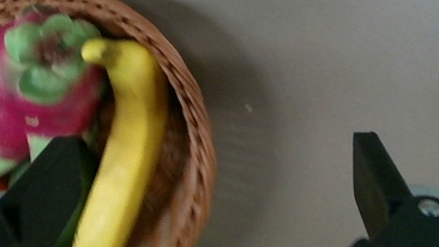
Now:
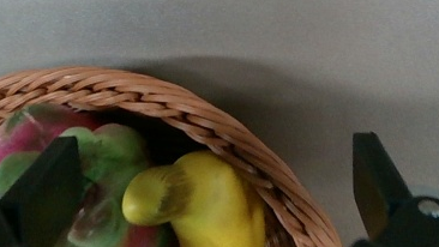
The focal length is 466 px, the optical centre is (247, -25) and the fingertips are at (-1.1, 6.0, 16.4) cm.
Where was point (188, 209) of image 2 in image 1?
[118, 64]
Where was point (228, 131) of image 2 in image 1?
[149, 31]
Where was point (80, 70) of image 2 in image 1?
out of view
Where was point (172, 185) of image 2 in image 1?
[109, 48]
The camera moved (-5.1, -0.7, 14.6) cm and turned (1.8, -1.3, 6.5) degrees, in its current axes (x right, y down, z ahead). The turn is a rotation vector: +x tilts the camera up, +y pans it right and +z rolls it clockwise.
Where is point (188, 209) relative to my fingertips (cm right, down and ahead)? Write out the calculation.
Match in image 1: (118, 64)
Lens distortion: small
Corrected for the turn = (118, 64) rotated by (-1.8, 1.3, -6.5) degrees = (140, 92)
Shift in y = 92 - 209 = -117 px
Pixels from centre = 92 - (-25) = 117 px
Depth = (focal length * move down - pixels from centre * move ahead) / shift = (466 * (-0.7) - 117 * 14.6) / (-117) = (-326.2 - 1708.2) / (-117) = -2034.4 / (-117) = 17.4 cm
Right of the camera = (x - centre x) * depth / focal length = (188 - 247) * 17.4 / 466 = -2.2 cm
Down from the camera = (y - centre y) * depth / focal length = (209 - (-25)) * 17.4 / 466 = 8.7 cm
Offset = (right, down, depth) - fingertips = (-2.2, 8.7, 17.4) - (-1.1, 6.0, 16.4) = (-1.1, 2.7, 1.0) cm
Is that point where the fingertips would close? no
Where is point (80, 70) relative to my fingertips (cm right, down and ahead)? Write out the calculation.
Match in image 1: out of view, so can't triangulate
Estimated depth: about 21.3 cm
Right of the camera = (x - centre x) * depth / focal length = (80 - 247) * 21.3 / 466 = -7.6 cm
Down from the camera = (y - centre y) * depth / focal length = (70 - (-25)) * 21.3 / 466 = 4.3 cm
Offset = (right, down, depth) - fingertips = (-7.6, 4.3, 21.3) - (-1.1, 6.0, 16.4) = (-6.5, -1.7, 4.9) cm
Is that point where the fingertips would close? no
